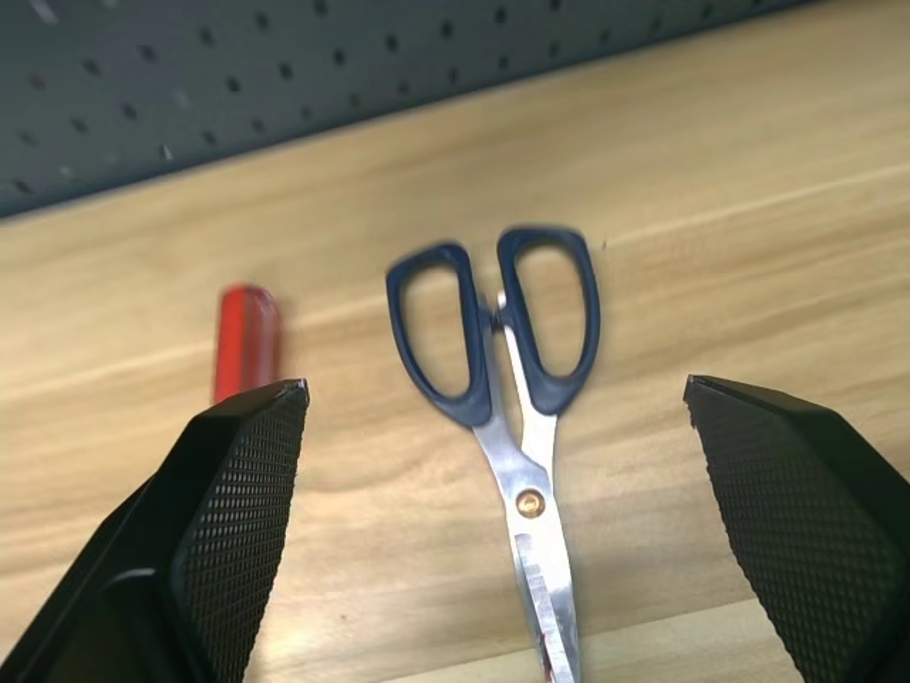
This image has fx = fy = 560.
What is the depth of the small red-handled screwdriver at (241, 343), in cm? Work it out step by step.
Actual size: about 2.6 cm
Endpoints: (217, 342), (282, 346)
Size in pixels = sqrt((282 - 217)^2 + (346 - 342)^2) = 65 px
Distance = focal length * actual size / size in pixels = 560 * 2.6 / 65 = 22.4 cm
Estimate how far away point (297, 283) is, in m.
0.24
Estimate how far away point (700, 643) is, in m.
0.17
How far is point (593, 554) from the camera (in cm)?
18.6
